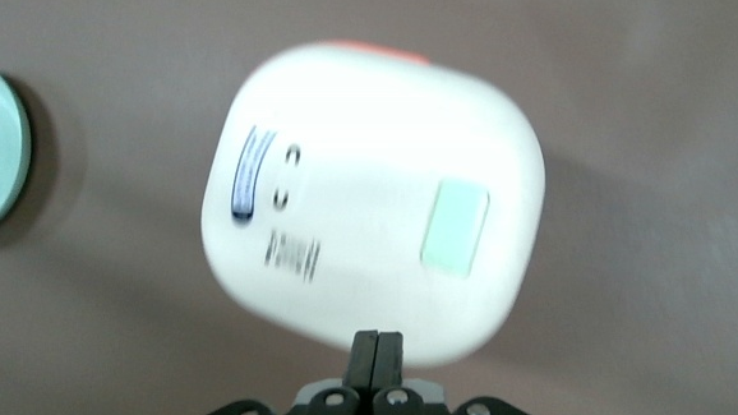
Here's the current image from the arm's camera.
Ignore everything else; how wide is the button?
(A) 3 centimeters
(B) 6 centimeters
(A)
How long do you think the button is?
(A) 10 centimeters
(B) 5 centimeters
(B)
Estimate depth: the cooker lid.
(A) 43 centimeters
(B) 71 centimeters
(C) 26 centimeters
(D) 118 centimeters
(C)
